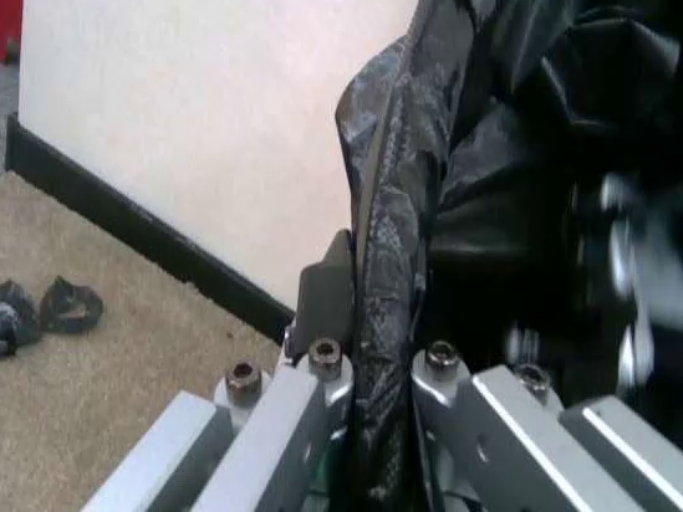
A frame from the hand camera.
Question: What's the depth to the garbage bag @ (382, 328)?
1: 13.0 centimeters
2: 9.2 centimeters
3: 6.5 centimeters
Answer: 2

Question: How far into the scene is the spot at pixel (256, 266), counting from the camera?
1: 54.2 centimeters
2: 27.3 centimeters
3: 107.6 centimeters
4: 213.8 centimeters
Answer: 1

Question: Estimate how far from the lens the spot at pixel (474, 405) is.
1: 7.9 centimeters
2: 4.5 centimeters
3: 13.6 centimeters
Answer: 1

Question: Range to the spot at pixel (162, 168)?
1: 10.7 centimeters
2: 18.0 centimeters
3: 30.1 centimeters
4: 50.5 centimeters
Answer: 4

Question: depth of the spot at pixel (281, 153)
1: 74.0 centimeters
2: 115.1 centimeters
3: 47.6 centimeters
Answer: 3

